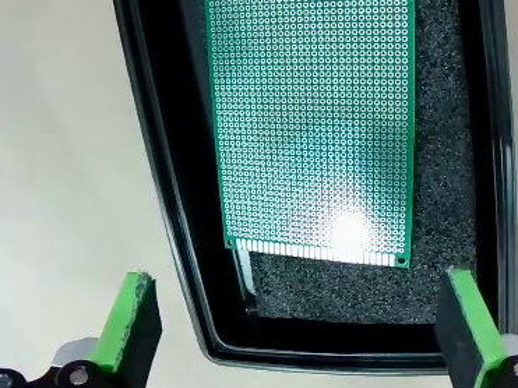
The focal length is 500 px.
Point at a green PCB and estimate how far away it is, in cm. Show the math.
Position in the image: (312, 50)
Endpoints: (212, 114), (412, 108)
Apparent size = sqrt((412 - 212)**2 + (114 - 108)**2) = 200 px
Actual size ~ 8.0 cm
Depth = focal length * actual size / apparent size = 500 * 8.0 / 200 = 20.0 cm
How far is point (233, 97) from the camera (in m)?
0.199
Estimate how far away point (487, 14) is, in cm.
14.7
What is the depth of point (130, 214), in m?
0.248
